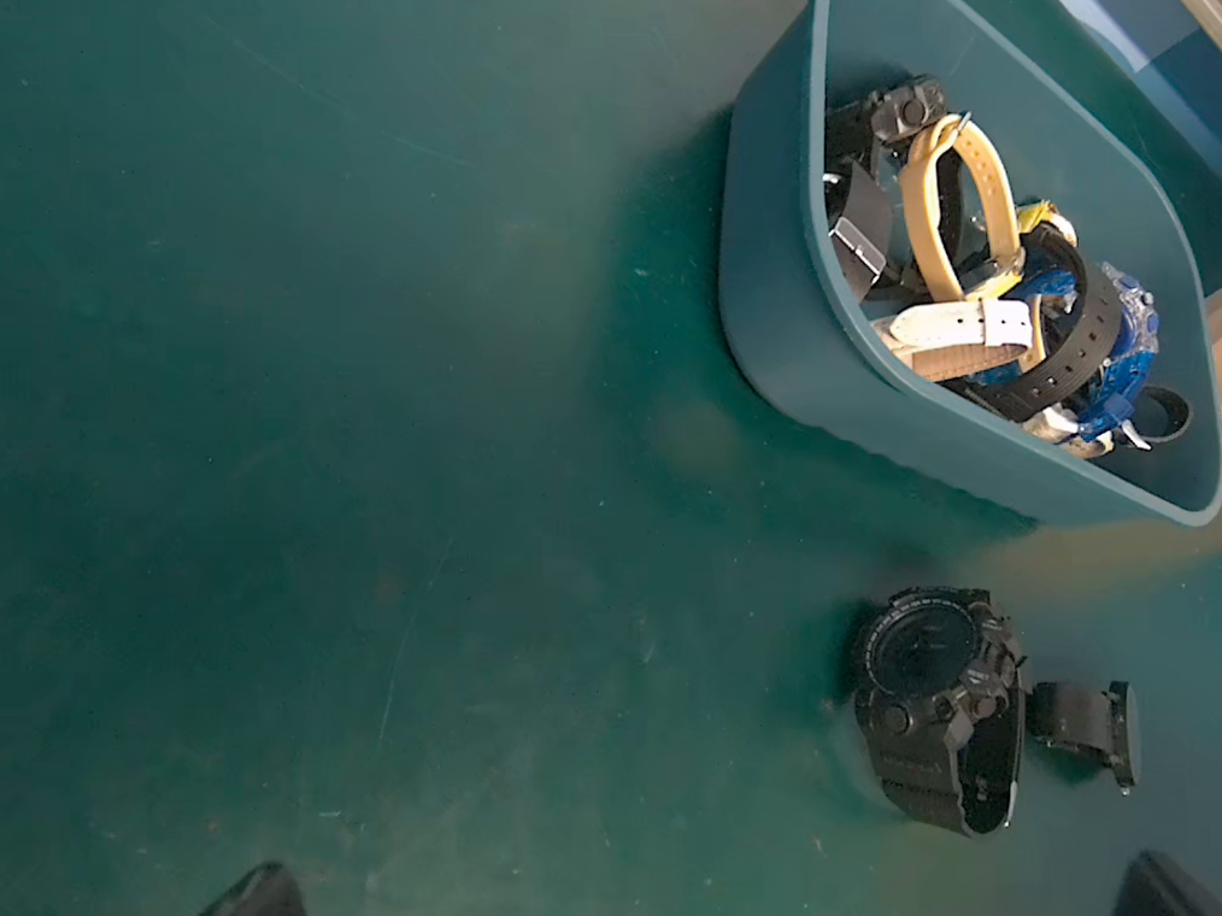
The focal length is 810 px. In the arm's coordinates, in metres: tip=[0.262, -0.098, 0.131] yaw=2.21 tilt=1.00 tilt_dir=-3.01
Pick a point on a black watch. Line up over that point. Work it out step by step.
Black watch: at (938, 657)
Where the gripper would land: (401, 777)
Gap right in the image ≈ 0.148 m
Gap up in the image ≈ 0.027 m
Image right, in the arm's axes = (cos(yaw), sin(yaw)) = (cos(2.21), sin(2.21)) = (-0.597, 0.803)
Image up, in the arm's axes = (-sin(yaw), cos(yaw)) = (-0.803, -0.597)
Move = gap right · image right + gap up · image up = 0.148 · (-0.597, 0.803) + 0.027 · (-0.803, -0.597) = (-0.110, 0.103) m
New position = tip + move = (0.262, -0.098) + (-0.110, 0.103) = (0.152, 0.005) m
Length of the move = √((-0.110)² + 0.103²) = 0.151 m
Lined up already (within 0.02 m)? 0.151 ≥ 0.02, so no
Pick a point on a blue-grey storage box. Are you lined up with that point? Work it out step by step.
Blue-grey storage box: at (882, 29)
Where the gripper would land: (401, 777)
Gap right in the image ≈ 0.130 m
Gap up in the image ≈ 0.235 m
Image right, in the arm's axes = (cos(yaw), sin(yaw)) = (cos(2.21), sin(2.21)) = (-0.597, 0.803)
Image up, in the arm's axes = (-sin(yaw), cos(yaw)) = (-0.803, -0.597)
Move = gap right · image right + gap up · image up = 0.130 · (-0.597, 0.803) + 0.235 · (-0.803, -0.597) = (-0.266, -0.036) m
New position = tip + move = (0.262, -0.098) + (-0.266, -0.036) = (-0.004, -0.134) m
Length of the move = √((-0.266)² + (-0.036)²) = 0.268 m
Lined up (within 0.02 m)? 0.268 ≥ 0.02, so no
